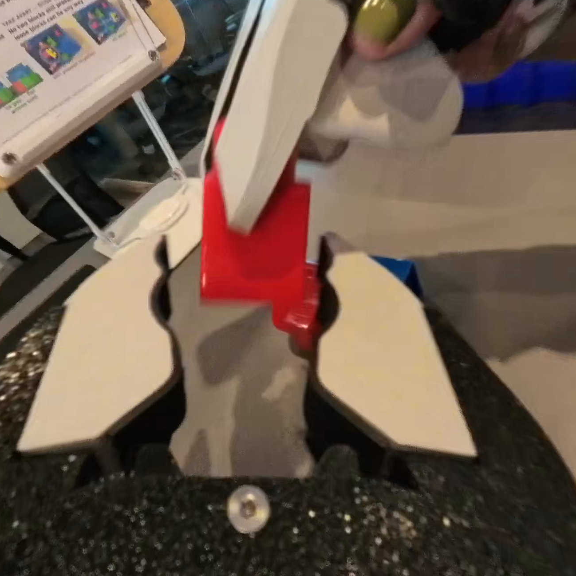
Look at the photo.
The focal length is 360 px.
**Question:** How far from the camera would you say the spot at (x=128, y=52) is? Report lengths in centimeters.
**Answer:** Approximately 36.0 centimeters.

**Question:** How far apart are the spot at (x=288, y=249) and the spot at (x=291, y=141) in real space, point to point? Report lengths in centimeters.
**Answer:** Approximately 3.3 centimeters.

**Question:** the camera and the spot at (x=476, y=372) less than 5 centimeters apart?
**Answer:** No.

